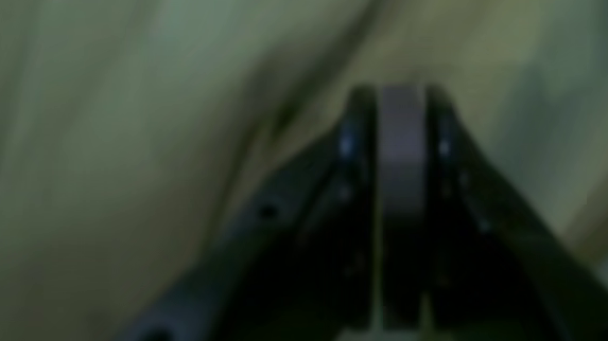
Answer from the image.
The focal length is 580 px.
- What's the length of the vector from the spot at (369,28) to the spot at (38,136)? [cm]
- 7.6 cm
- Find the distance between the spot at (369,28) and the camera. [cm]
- 12.6 cm
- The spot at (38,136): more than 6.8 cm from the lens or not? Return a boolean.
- true
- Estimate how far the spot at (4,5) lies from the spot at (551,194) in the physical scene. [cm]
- 12.5 cm
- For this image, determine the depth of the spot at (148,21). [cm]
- 12.9 cm
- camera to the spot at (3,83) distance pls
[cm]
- 13.5 cm
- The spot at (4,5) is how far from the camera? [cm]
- 13.1 cm
